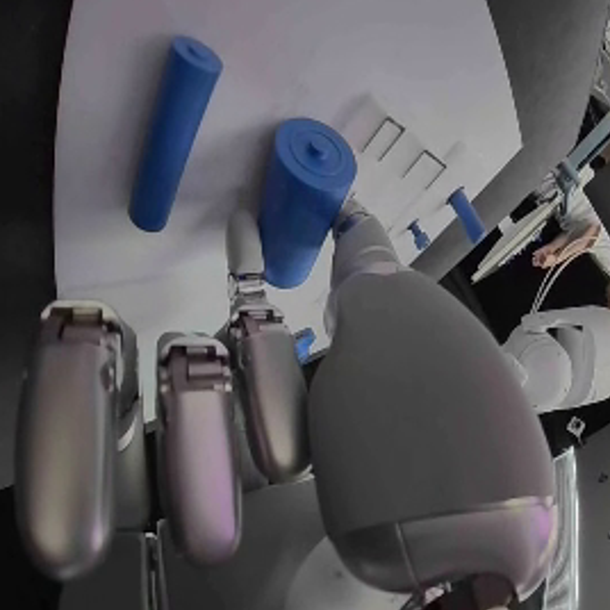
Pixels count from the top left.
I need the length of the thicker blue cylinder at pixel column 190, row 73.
About 4.8 cm.

